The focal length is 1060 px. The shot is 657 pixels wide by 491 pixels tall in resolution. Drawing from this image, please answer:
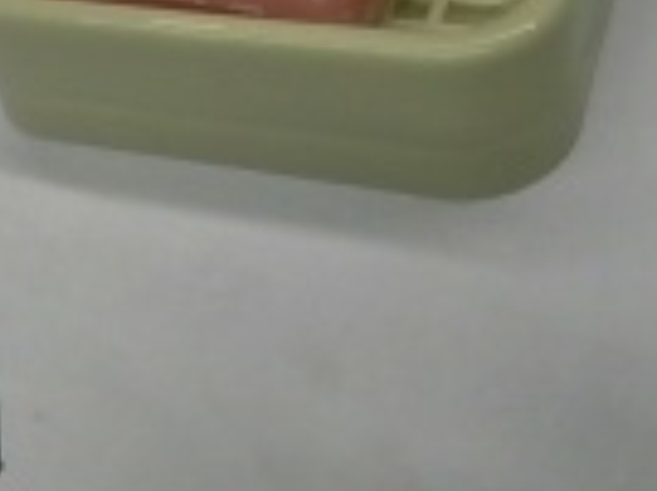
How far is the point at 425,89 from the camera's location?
0.572 feet

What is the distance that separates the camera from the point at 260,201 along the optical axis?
19.9 cm

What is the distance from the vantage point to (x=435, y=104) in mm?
176

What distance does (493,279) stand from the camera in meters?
0.181

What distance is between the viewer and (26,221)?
20.7 cm

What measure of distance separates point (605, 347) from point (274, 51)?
0.238ft

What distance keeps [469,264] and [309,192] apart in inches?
1.36

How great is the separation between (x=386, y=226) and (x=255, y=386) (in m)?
0.038

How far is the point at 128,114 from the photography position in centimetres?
20.3

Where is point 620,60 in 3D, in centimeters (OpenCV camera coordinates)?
(5.5, -3.5, 20.5)

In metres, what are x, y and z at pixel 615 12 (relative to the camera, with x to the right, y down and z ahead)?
(0.057, -0.046, 0.214)

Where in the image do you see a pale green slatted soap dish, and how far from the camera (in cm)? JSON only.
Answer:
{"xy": [343, 104], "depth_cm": 18.2}

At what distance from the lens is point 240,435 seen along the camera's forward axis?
17.1 cm

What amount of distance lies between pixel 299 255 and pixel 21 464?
0.197 ft

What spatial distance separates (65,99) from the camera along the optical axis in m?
0.207
